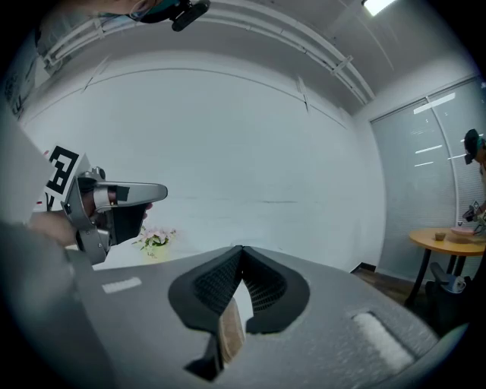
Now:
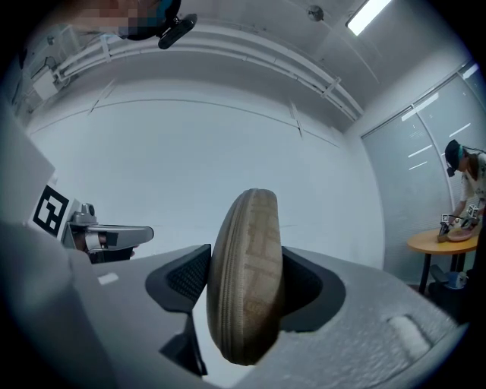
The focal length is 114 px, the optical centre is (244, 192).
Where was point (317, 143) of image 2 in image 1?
[324, 120]
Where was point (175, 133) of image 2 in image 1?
[170, 101]
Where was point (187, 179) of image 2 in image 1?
[181, 147]
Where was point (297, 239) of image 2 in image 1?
[297, 217]
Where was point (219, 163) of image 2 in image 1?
[216, 131]
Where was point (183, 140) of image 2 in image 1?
[178, 108]
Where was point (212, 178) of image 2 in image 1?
[208, 146]
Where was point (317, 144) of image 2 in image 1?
[324, 121]
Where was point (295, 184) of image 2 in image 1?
[298, 159]
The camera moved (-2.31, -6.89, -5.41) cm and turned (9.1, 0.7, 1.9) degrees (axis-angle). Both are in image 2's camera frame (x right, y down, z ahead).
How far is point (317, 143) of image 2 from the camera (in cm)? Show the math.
Match in image 1: (324, 120)
Lens distortion: too large to triangulate
Depth by eye: about 115.1 cm
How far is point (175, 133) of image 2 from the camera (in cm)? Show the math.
Match in image 1: (170, 101)
Lens distortion: too large to triangulate
Depth by eye: about 70.8 cm
